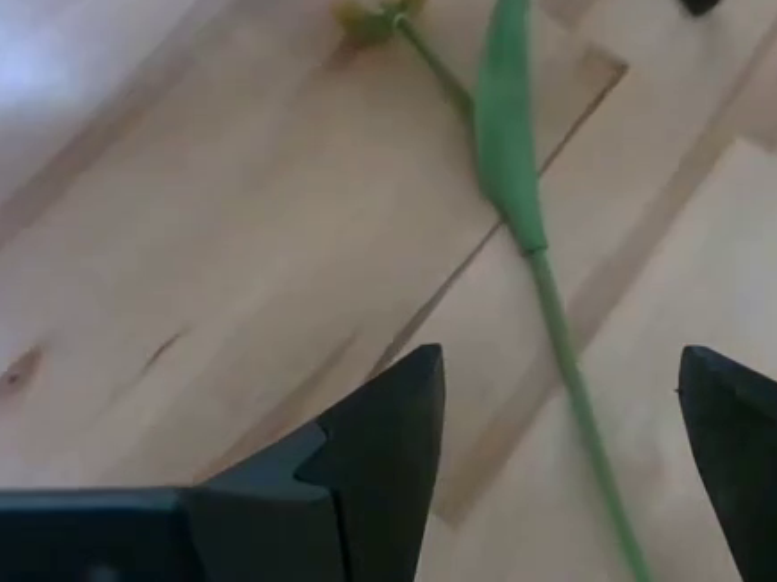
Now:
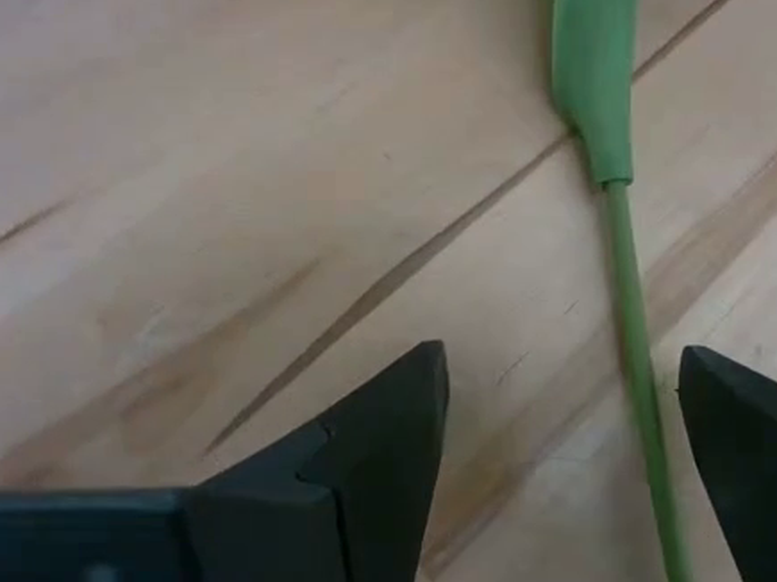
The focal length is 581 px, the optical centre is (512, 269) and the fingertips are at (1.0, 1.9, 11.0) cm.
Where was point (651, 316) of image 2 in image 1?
[574, 340]
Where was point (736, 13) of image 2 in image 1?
[614, 105]
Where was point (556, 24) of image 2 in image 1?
[479, 142]
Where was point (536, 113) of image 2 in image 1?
[479, 207]
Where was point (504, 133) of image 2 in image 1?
[460, 227]
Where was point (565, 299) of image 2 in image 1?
[515, 338]
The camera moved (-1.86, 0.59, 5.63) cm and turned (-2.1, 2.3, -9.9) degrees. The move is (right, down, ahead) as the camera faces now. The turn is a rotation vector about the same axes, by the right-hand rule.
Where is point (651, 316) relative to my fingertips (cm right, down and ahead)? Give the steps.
Match in image 1: (574, 340)
Lens distortion: small
With the camera's turn undone = (574, 340) rotated by (2.1, -2.3, 9.9) degrees = (539, 326)
Parallax in x = 539 - 651 = -112 px
Pixels from centre = 539 - 512 = 27 px
Depth = (focal length · move right - pixels from centre · move ahead) / parallax = (581 · (-1.86) - 27 · 5.63) / (-112) = (-1080.66 - 152.01) / (-112) = -1232.67 / (-112) = 11.0 cm
Right of the camera = (x - centre x) · depth / focal length = (651 - 512) · 11.0 / 581 = 2.6 cm
Down from the camera = (y - centre y) · depth / focal length = (316 - 269) · 11.0 / 581 = 0.9 cm
From the fingertips = (right, down, depth) - fingertips = (2.6, 0.9, 11.0) - (1.0, 1.9, 11.0) = (1.6, -1.0, 0.0) cm
Would closing now pinch that exact spot? yes
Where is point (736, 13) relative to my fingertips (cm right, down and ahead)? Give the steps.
Match in image 1: (614, 105)
Lens distortion: small
With the camera's turn undone = (614, 105) rotated by (2.1, -2.3, 9.9) degrees = (620, 101)
Parallax in x = 620 - 736 = -116 px
Pixels from centre = 620 - 512 = 108 px
Depth = (focal length · move right - pixels from centre · move ahead) / parallax = (581 · (-1.86) - 108 · 5.63) / (-116) = (-1080.66 - 608.04) / (-116) = -1688.7 / (-116) = 14.6 cm
Right of the camera = (x - centre x) · depth / focal length = (736 - 512) · 14.6 / 581 = 5.6 cm
Down from the camera = (y - centre y) · depth / focal length = (13 - 269) · 14.6 / 581 = -6.4 cm
From the fingertips = (right, down, depth) - fingertips = (5.6, -6.4, 14.6) - (1.0, 1.9, 11.0) = (4.6, -8.3, 3.6) cm
Would closing now pinch that exact spot? no
